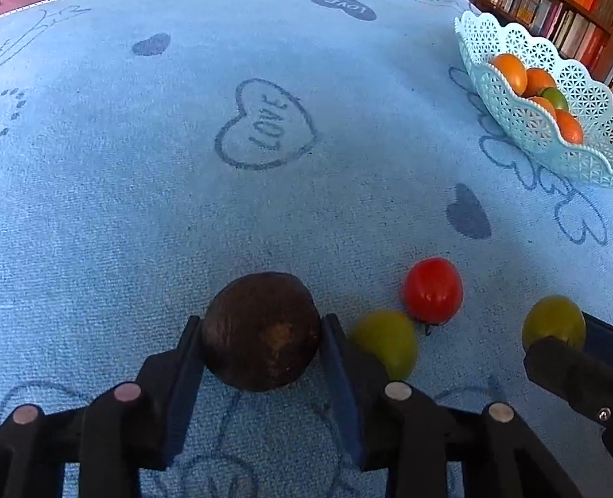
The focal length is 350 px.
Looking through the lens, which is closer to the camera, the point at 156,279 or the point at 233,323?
the point at 233,323

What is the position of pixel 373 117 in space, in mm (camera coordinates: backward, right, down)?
(-213, 45, -83)

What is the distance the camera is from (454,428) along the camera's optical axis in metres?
0.07

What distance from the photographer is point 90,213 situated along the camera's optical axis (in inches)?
5.52

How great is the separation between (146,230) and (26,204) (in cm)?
6.9

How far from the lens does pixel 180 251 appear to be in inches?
5.57

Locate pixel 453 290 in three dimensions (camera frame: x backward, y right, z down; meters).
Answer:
(-0.136, 0.061, 0.017)

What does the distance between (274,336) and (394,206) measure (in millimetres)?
104

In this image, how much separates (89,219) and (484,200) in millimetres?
215

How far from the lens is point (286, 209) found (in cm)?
16.3

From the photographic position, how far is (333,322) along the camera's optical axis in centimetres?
11.5

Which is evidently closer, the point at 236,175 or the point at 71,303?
the point at 71,303

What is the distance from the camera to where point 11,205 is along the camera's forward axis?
13.0 centimetres

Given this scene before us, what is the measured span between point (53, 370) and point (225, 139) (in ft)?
0.46

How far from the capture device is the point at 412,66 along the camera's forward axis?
0.26 metres

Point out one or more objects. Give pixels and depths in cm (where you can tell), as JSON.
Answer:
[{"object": "dark brown round fruit", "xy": [262, 339], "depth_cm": 10.1}, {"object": "red tomato", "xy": [431, 289], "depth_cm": 13.5}, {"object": "pale lattice basket", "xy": [611, 143]}, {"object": "blue cloth", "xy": [152, 177], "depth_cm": 15.7}, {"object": "yellow-green tomato", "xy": [385, 343], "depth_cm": 11.7}]

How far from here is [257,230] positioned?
0.507 ft

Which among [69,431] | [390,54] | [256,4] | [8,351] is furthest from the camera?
[256,4]
